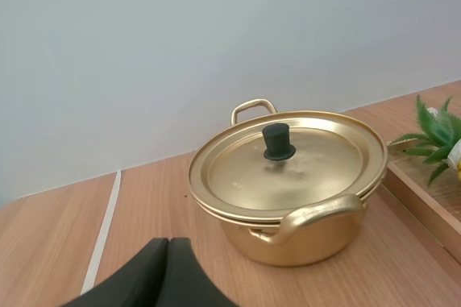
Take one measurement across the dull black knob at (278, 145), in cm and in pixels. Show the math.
Real span ≈ 3.2 cm
Edge pixels: (277, 123), (280, 161)
Span in the image = √((280 - 277)² + (161 - 123)²) = 38 px
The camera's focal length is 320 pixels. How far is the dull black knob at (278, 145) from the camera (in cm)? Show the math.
Distance = focal length · real span / span in the image = 320 · 3.2 / 38 = 26.9 cm
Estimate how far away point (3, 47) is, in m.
0.386
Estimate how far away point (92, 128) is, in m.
0.458
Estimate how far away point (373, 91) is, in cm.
46.2
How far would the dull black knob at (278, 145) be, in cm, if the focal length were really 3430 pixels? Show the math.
Distance = focal length · real span / span in the image = 3430 · 3.2 / 38 = 288.8 cm
